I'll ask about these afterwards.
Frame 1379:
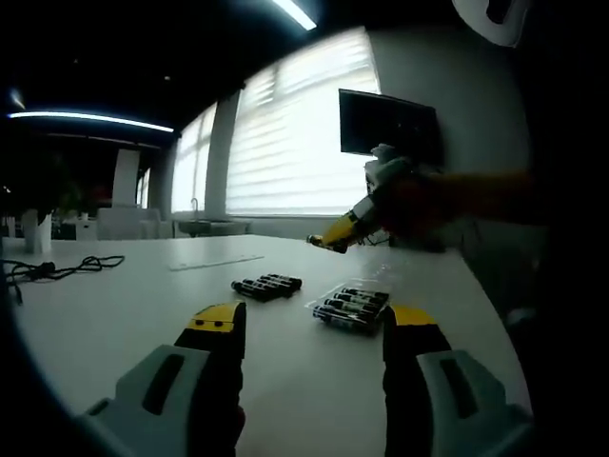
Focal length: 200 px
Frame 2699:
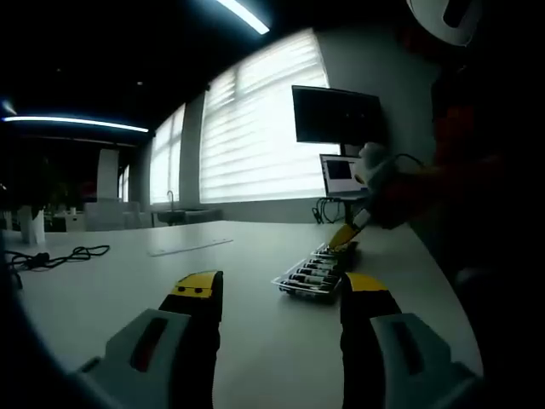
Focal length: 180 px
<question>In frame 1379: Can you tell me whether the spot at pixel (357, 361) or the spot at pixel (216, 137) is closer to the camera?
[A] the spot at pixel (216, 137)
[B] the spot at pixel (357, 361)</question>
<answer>[B]</answer>
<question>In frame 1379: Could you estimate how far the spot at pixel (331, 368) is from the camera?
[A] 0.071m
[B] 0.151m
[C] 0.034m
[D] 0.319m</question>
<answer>[B]</answer>
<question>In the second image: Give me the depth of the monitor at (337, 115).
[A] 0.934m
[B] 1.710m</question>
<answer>[A]</answer>
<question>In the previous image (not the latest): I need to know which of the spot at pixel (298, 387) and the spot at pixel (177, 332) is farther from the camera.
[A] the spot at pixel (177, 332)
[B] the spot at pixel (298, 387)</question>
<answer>[A]</answer>
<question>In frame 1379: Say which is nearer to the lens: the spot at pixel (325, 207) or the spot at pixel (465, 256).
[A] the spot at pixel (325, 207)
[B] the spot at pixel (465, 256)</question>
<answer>[B]</answer>
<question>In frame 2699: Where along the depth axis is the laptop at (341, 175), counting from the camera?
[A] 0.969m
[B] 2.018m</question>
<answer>[A]</answer>
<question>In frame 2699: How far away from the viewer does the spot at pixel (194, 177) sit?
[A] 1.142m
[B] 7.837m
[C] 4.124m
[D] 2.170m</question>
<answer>[D]</answer>
